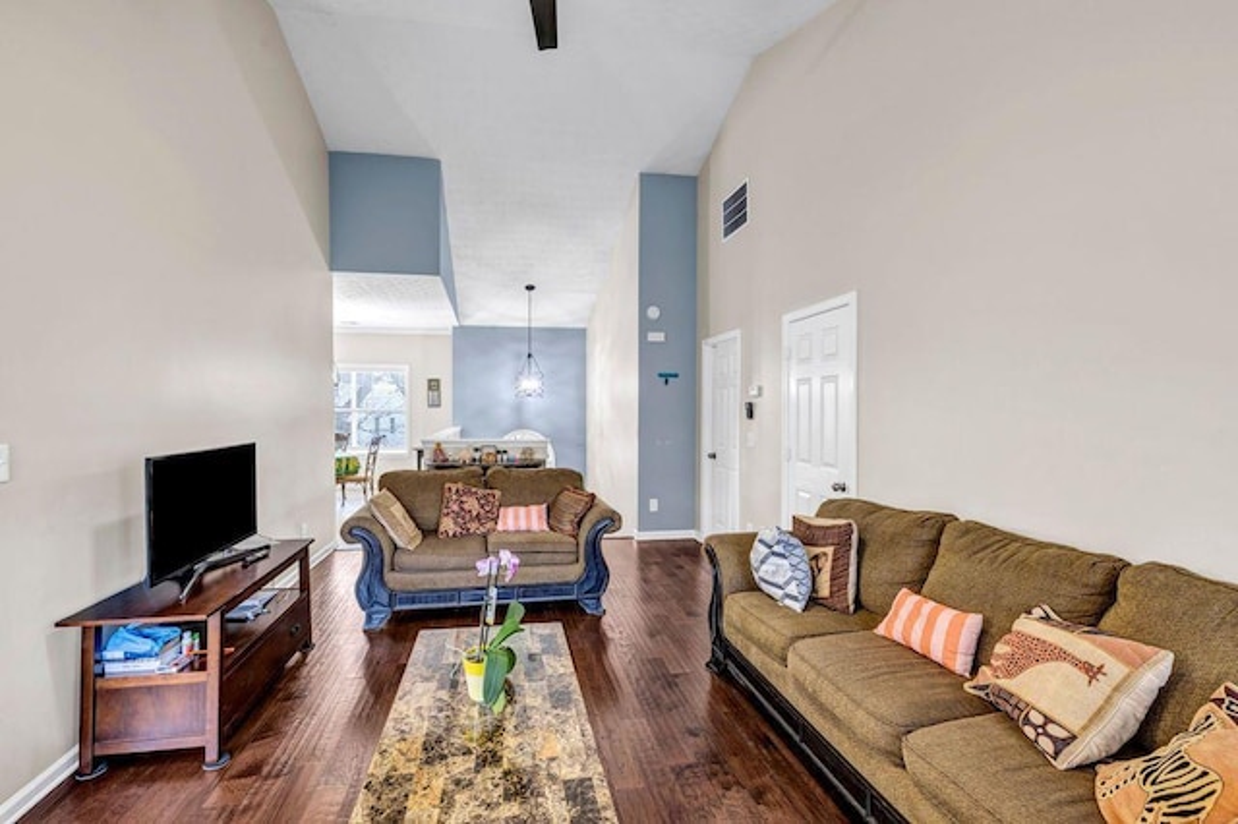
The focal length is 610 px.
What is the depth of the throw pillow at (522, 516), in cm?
432.2
